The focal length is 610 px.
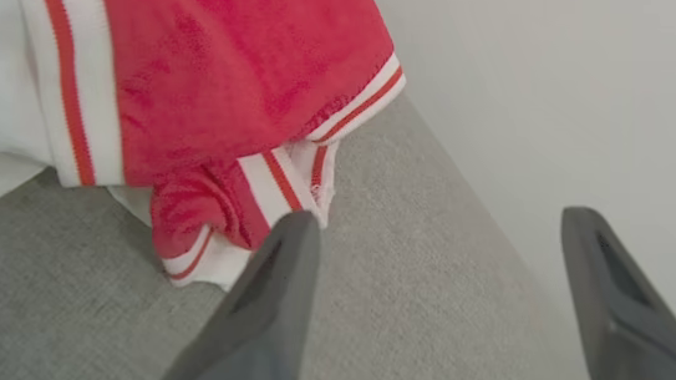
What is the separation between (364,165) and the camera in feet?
1.007

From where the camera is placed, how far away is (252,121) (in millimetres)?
179

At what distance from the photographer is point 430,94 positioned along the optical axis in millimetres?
607

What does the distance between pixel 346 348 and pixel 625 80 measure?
435 mm

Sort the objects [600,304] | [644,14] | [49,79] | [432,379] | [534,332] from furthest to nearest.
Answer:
[644,14] > [534,332] > [432,379] > [49,79] > [600,304]

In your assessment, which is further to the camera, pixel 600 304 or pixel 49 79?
pixel 49 79

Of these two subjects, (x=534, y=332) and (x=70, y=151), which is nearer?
(x=70, y=151)

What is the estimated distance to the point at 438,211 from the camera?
1.123 feet

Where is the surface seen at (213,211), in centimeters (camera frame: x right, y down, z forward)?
(-3.6, 0.6, 19.4)

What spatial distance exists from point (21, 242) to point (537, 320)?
0.947ft

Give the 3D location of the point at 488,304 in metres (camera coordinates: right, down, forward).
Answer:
(0.082, 0.063, 0.334)

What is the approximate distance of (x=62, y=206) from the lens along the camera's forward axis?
0.635ft

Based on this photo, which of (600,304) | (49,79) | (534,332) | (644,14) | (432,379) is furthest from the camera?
(644,14)

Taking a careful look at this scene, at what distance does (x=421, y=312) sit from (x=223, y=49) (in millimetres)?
165

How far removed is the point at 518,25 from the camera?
540mm

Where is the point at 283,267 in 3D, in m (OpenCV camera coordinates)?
(-0.008, 0.011, 0.095)

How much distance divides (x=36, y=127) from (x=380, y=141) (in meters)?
0.195

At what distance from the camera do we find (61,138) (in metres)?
0.162

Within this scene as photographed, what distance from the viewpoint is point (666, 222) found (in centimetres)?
63.3

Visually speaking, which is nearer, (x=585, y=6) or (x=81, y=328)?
(x=81, y=328)

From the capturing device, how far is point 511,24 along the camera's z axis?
541mm

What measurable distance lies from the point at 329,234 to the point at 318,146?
55 mm

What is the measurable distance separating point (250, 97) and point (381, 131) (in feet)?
0.542
